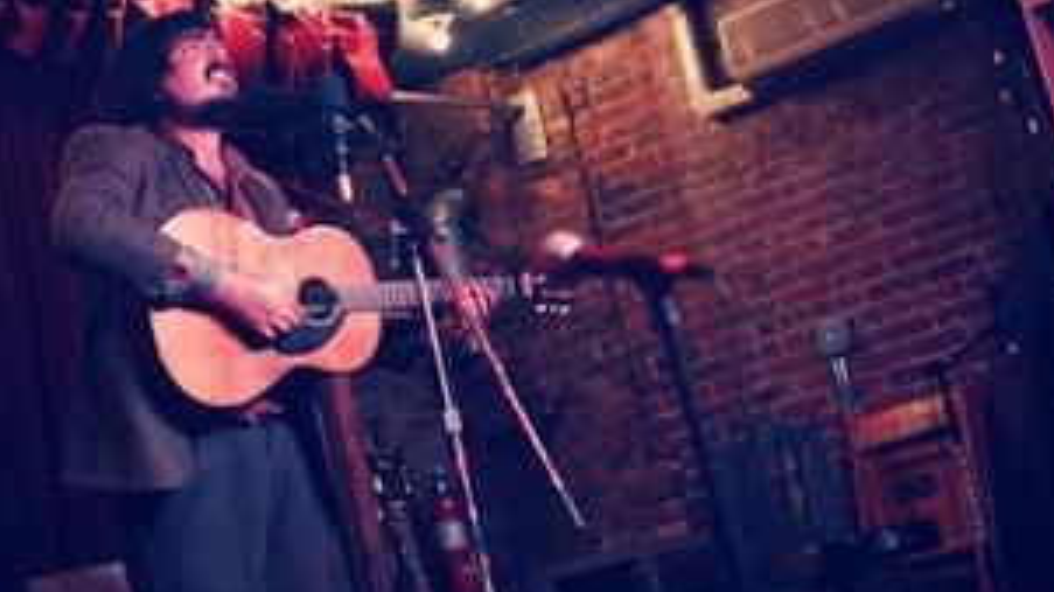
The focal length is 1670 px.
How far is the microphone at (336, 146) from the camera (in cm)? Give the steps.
Opposite edges: (326, 71), (352, 204)
Actual size across the line of sight ≈ 36.0 cm
Size in pixels = √((352 − 326)² + (204 − 71)²) = 136 px
Distance from the camera = focal length × actual size / size in pixels = 1670 × 36.0 / 136 = 442.1 cm
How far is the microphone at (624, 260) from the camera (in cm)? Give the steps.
Opposite edges: (536, 249), (713, 275)
Actual size across the line of sight ≈ 32.4 cm
Size in pixels = √((713 − 536)² + (275 − 249)²) = 179 px
Distance from the camera = focal length × actual size / size in pixels = 1670 × 32.4 / 179 = 302.3 cm
